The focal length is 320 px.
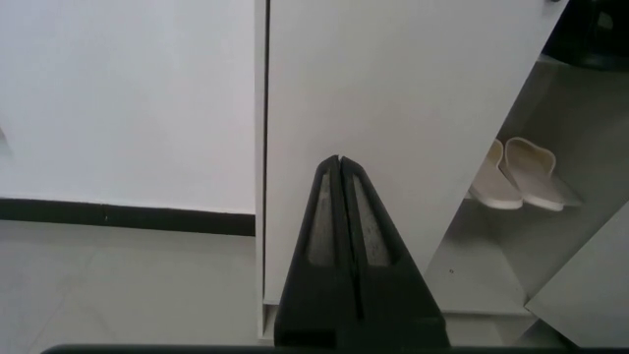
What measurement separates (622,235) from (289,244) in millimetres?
429

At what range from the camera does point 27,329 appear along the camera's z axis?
0.588m

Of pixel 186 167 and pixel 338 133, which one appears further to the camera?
pixel 186 167

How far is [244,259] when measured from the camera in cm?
74.3

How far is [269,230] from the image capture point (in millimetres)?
389

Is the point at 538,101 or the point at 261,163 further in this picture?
the point at 538,101

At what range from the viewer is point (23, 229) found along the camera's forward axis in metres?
0.741

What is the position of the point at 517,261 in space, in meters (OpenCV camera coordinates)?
(0.393, 0.154, 0.613)

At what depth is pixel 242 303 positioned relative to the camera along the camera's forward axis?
664mm

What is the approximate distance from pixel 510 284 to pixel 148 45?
774 millimetres

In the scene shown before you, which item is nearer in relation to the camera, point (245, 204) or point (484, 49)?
point (484, 49)

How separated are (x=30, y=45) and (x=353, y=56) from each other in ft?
1.894

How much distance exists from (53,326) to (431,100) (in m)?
0.748

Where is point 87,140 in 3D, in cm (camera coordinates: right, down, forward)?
(-44.8, -8.1, 63.6)

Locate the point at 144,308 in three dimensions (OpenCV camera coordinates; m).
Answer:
(-0.335, 0.254, 0.636)

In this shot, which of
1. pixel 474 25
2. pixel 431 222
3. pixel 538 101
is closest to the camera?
pixel 474 25

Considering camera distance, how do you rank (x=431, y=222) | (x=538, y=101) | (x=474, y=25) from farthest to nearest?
(x=538, y=101)
(x=431, y=222)
(x=474, y=25)

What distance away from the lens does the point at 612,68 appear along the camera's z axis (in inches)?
12.00

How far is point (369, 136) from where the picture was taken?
31.5 centimetres

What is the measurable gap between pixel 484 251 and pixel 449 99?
1.570 feet

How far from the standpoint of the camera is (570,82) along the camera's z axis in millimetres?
529

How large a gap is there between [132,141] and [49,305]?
357 mm

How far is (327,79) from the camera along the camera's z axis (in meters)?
0.276
